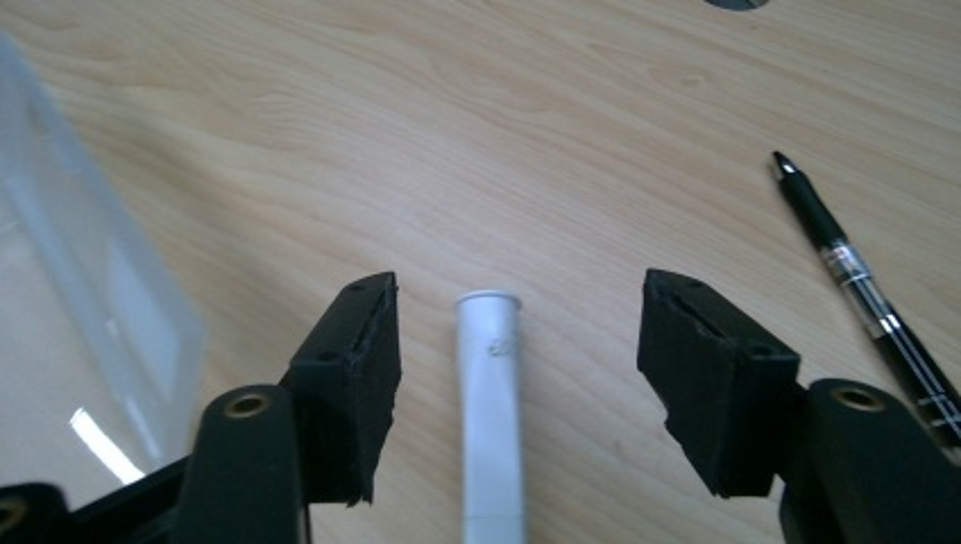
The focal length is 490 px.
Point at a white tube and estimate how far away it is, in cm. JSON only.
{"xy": [488, 309], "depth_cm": 18.2}
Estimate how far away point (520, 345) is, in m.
0.201
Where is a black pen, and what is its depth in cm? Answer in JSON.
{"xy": [919, 375], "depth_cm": 18.5}
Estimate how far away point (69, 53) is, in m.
0.297
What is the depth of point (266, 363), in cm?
20.0
